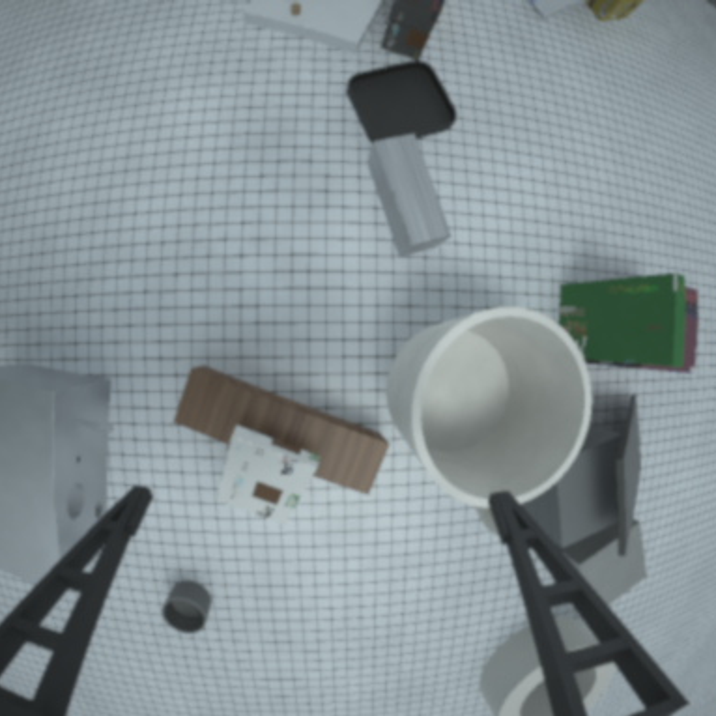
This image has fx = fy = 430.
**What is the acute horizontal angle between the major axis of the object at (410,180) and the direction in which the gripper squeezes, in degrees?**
72°

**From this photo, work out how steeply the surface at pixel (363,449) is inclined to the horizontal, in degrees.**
0°

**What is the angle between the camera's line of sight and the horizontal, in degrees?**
83°

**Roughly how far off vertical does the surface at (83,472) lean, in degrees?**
0°

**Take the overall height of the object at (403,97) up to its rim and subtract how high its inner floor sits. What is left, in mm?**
8 millimetres

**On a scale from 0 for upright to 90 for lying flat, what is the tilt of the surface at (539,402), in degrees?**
3°

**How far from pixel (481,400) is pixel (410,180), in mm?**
151 millimetres

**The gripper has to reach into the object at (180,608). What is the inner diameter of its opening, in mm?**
29 millimetres

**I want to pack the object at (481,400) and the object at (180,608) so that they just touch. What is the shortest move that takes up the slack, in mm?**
178 millimetres

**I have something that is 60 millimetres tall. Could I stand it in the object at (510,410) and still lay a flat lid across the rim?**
Yes

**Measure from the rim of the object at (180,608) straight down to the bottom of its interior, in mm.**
19 millimetres

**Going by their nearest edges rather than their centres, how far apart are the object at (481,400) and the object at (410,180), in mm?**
47 millimetres

